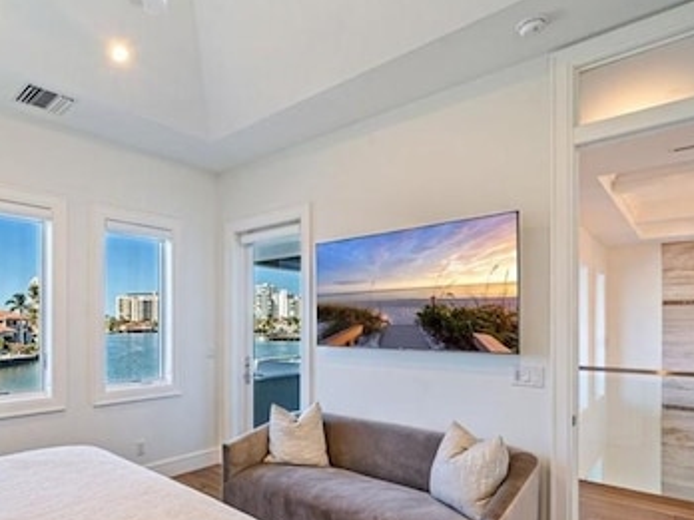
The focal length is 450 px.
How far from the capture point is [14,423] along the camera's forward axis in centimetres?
264

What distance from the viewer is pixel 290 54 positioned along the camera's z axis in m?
3.02

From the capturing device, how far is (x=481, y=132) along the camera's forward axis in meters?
3.08

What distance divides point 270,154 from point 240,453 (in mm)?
2518

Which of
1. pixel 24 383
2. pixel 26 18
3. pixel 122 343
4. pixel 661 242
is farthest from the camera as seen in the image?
pixel 661 242

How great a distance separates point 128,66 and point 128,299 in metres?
1.79

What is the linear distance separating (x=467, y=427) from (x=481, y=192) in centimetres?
143

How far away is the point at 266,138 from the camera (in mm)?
3688

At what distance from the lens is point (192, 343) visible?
3962 millimetres

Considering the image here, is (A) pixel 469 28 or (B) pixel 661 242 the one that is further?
(B) pixel 661 242

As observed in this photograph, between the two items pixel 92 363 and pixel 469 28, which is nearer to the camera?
pixel 469 28

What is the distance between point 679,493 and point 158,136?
497cm

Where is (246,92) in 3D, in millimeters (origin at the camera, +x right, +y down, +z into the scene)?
(-753, -1152, 3280)

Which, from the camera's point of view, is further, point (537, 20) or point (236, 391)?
point (236, 391)

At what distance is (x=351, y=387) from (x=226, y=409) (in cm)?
150

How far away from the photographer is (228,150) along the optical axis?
3847mm

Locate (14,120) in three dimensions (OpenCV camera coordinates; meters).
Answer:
(-2.34, -0.98, 2.91)

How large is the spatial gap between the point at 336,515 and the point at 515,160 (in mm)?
2241

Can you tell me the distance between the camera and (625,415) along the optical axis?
16.1ft

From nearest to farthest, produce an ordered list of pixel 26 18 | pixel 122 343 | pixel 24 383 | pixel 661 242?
1. pixel 26 18
2. pixel 24 383
3. pixel 122 343
4. pixel 661 242

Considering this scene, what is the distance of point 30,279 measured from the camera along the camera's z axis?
2953 mm

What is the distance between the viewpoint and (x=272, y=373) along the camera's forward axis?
163 inches

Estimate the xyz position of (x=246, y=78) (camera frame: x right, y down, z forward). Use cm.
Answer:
(-74, -122, 323)
